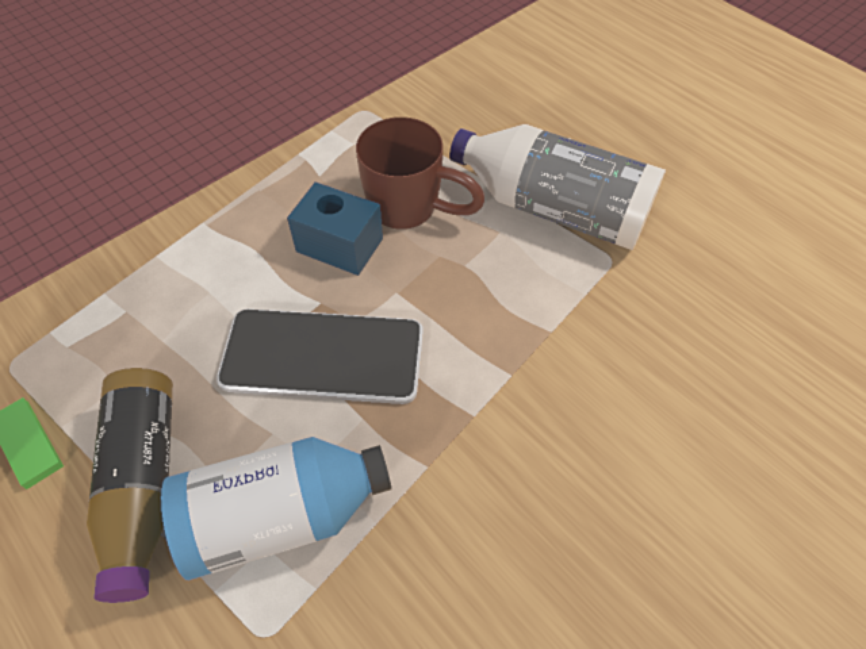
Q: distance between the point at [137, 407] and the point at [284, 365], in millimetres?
107
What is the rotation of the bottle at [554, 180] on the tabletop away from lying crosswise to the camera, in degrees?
27
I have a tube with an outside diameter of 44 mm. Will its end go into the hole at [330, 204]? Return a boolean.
False
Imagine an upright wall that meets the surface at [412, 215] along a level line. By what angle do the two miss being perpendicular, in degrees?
81
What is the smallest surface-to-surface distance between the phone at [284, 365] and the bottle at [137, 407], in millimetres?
31
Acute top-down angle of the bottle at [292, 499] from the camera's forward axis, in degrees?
73
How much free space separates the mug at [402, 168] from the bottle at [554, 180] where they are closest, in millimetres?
14
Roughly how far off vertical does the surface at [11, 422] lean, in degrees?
90
